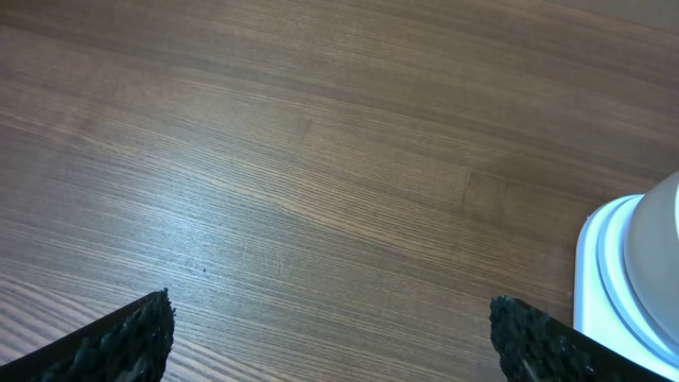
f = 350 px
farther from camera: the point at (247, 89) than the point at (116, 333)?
yes
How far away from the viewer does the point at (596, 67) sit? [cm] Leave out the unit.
40.0
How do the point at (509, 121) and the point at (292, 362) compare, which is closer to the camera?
point at (292, 362)
